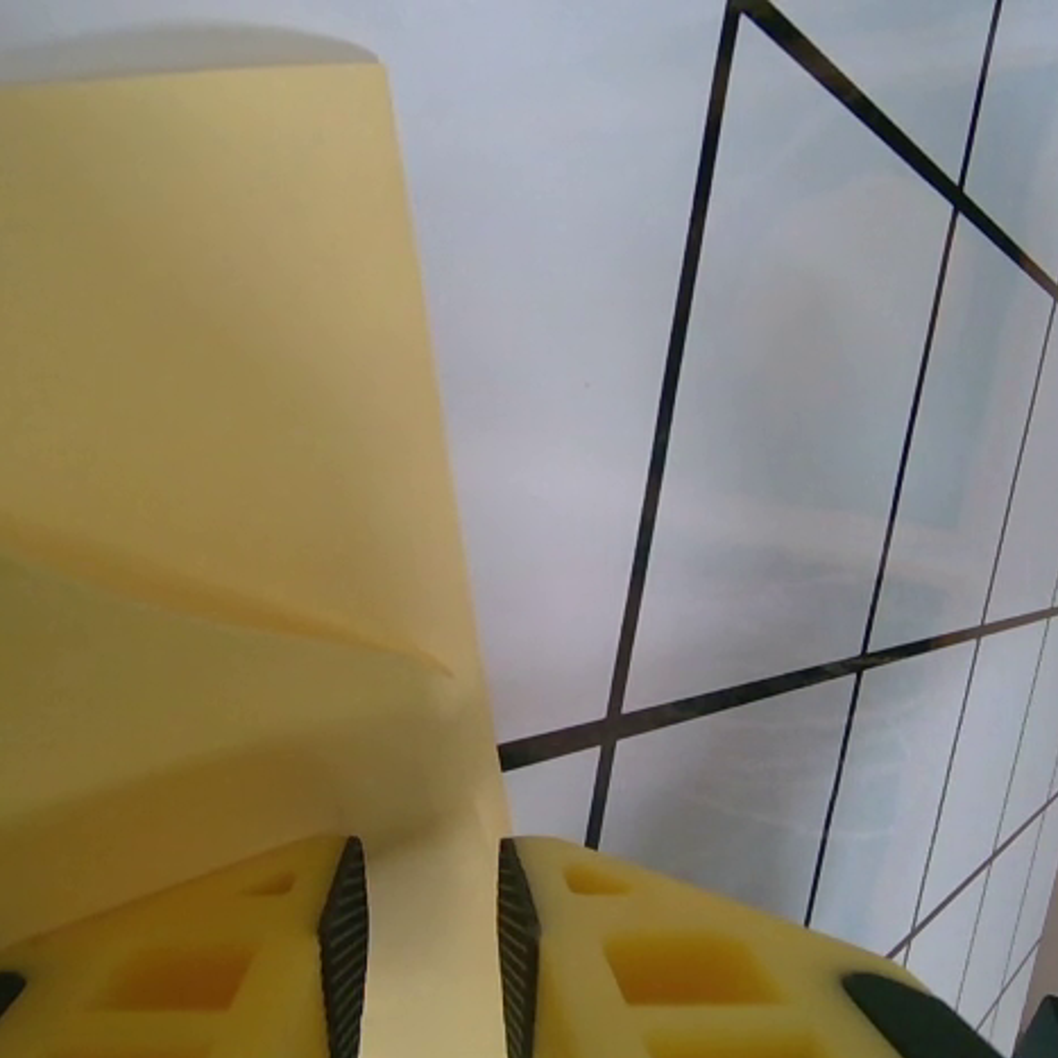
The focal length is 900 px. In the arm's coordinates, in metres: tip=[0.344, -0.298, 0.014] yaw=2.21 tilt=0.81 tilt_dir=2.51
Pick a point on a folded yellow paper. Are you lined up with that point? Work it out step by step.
Folded yellow paper: at (82, 522)
Where the gripper would land, going straight down: (397, 856)
Gap right in the picture ≈ -0.030 m
Gap up in the picture ≈ 0.041 m
Picture right, in the arm's axes = (cos(yaw), sin(yaw)) = (cos(2.21), sin(2.21)) = (-0.597, 0.803)
Picture up, in the arm's axes = (-sin(yaw), cos(yaw)) = (-0.803, -0.597)
Move = gap right × picture right + gap up × picture up = -0.030 × (-0.597, 0.803) + 0.041 × (-0.803, -0.597) = (-0.015, -0.049) m
Goal = tip + move = (0.344, -0.298) + (-0.015, -0.049) = (0.329, -0.347) m
Length of the move = √((-0.015)² + (-0.049)²) = 0.051 m
Lined up (within 0.02 m)? 0.051 ≥ 0.02, so no
